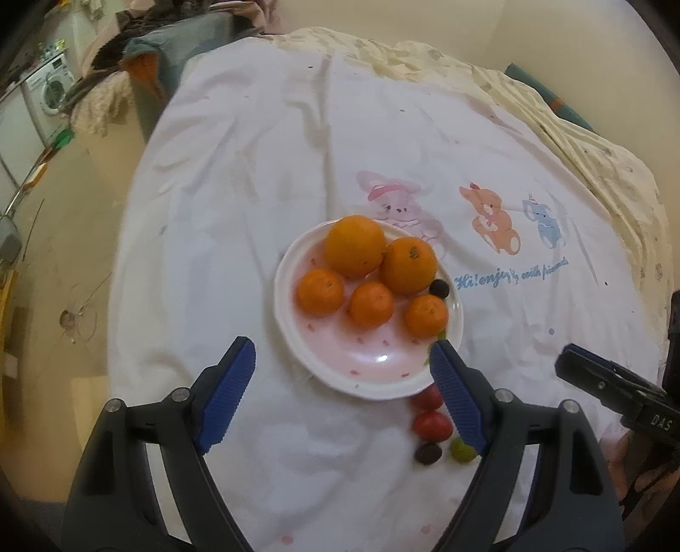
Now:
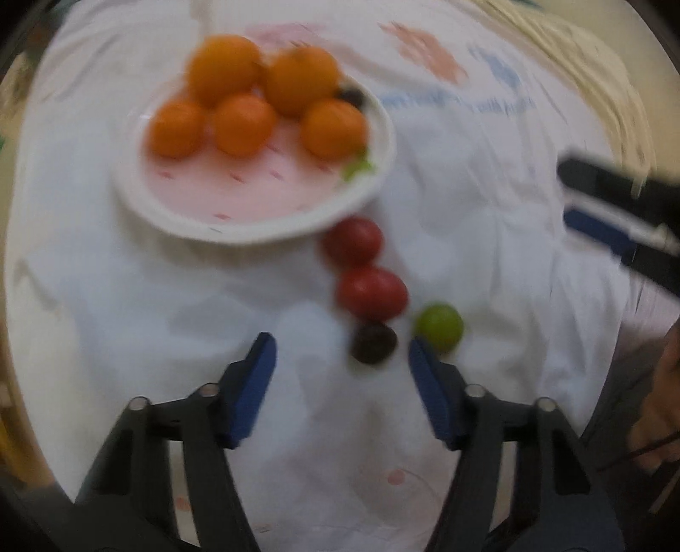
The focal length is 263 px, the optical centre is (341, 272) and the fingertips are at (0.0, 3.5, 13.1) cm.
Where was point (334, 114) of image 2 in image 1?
[431, 309]
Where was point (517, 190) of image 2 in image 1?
[536, 348]
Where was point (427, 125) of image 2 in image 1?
[484, 304]
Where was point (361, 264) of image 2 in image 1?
[430, 410]
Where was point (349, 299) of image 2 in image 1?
[419, 427]
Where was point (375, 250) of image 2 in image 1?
[440, 403]
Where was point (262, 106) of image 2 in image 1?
[386, 296]
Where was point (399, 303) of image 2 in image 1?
[447, 433]
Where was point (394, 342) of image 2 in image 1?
[440, 454]
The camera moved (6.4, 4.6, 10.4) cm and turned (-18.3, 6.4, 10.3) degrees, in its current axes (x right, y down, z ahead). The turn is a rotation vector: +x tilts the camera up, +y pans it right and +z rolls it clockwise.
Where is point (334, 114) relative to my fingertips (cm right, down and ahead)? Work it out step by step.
In image 1: (431, 309)
Lens distortion: too large to triangulate
Estimated depth ≈ 15.0 cm
Right of the camera ≈ -0.4 cm
Down from the camera ≈ -10.4 cm
From the fingertips = (right, down, depth) − fingertips = (-0.4, -10.4, 15.0) − (0.0, 3.5, 13.1) = (-0.4, -13.9, 1.9) cm
Between the fingers? no
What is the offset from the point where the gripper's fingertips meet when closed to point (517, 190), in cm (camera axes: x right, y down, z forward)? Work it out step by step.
In image 1: (536, 348)
Lens distortion: too large to triangulate
Estimated depth ≈ 21.2 cm
Right of the camera ≈ 17.7 cm
Down from the camera ≈ -8.3 cm
From the fingertips = (right, down, depth) − fingertips = (17.7, -8.3, 21.2) − (0.0, 3.5, 13.1) = (17.7, -11.8, 8.1) cm
Between the fingers? no
